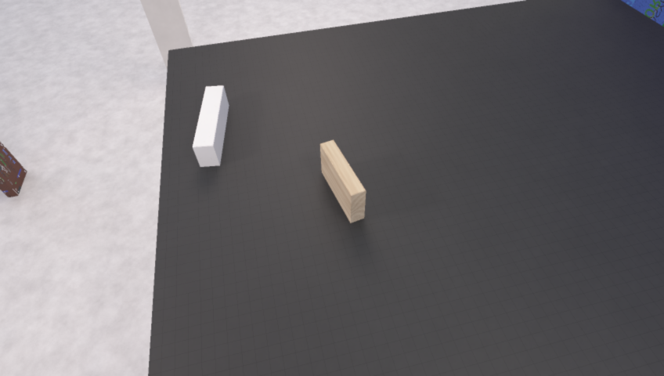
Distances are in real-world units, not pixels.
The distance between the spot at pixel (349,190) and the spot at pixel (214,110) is 24.8 centimetres.
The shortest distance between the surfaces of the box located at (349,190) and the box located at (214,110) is 14.0 centimetres.
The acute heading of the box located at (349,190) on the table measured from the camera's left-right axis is 67 degrees.
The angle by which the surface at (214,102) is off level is 0 degrees.
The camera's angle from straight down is 41 degrees.
